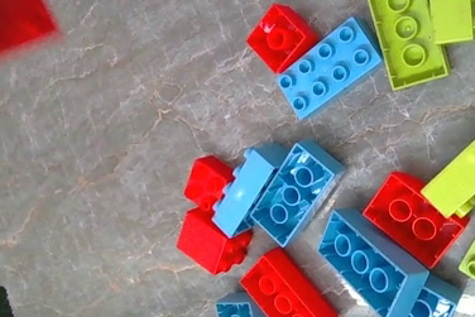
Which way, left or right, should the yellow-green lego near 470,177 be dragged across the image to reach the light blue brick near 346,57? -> left
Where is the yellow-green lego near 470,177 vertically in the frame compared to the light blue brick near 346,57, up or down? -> down
